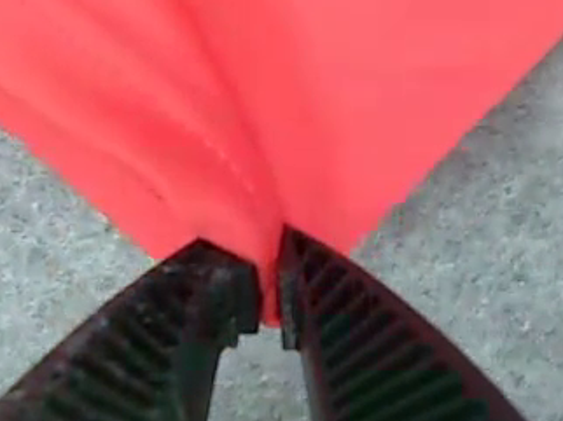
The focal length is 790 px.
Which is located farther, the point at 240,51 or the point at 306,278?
the point at 240,51

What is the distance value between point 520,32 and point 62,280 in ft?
0.39

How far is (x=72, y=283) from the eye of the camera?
0.19 meters

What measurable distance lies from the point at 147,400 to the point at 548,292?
0.14 meters

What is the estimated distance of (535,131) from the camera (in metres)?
0.19

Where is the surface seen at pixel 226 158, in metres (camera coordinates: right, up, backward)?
(-0.011, 0.010, -0.158)

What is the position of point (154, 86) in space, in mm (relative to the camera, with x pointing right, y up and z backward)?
(-25, 24, -154)

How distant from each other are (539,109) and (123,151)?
0.10m

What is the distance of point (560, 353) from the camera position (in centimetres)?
22.0

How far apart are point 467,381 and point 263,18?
96 mm

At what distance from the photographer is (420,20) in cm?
17.1

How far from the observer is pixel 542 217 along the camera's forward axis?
0.20 metres

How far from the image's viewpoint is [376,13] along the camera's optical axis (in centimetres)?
16.9

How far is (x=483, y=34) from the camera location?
6.79 inches

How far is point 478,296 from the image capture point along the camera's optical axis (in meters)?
0.21

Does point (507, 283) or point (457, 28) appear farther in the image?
point (507, 283)

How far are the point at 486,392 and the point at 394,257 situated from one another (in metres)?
0.11

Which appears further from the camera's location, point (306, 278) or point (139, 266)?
point (139, 266)

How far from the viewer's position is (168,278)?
120 mm

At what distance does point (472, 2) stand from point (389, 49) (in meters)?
0.02

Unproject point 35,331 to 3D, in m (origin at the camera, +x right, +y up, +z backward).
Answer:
(-0.059, -0.029, -0.194)

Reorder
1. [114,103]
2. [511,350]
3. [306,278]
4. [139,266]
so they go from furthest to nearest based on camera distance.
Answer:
[511,350] → [139,266] → [114,103] → [306,278]

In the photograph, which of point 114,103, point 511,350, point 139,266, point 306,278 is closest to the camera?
point 306,278
